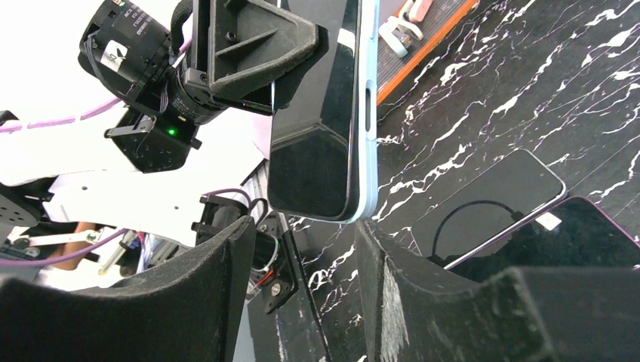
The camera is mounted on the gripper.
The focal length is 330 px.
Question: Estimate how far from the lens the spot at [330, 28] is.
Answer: 0.161 meters

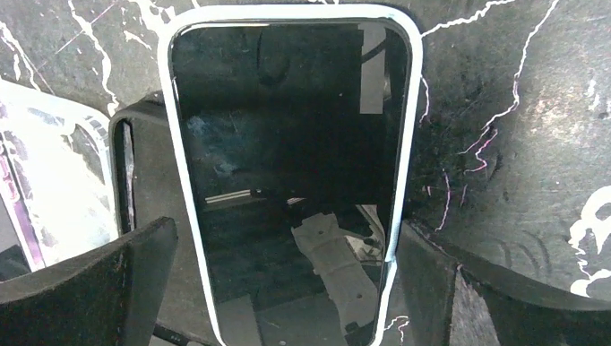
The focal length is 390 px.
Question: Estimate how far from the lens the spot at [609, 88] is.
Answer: 0.108 meters

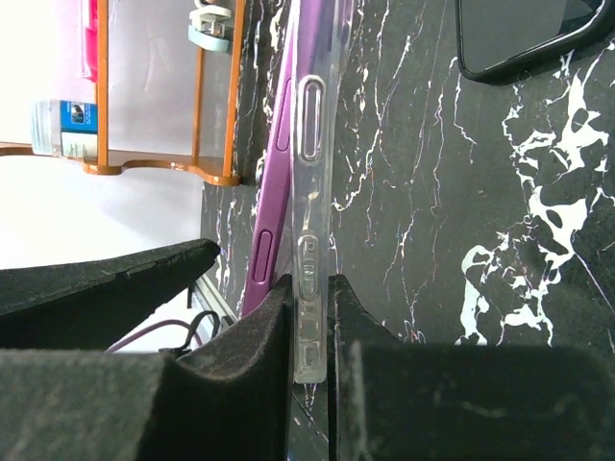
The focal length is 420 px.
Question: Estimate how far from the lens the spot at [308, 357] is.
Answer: 0.125 meters

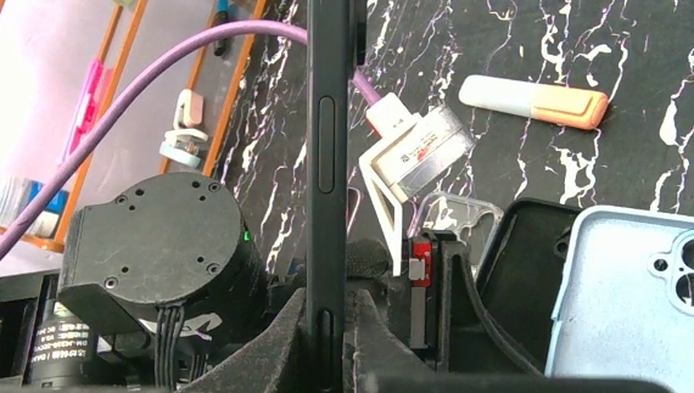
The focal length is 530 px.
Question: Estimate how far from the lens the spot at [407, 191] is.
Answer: 0.230 meters

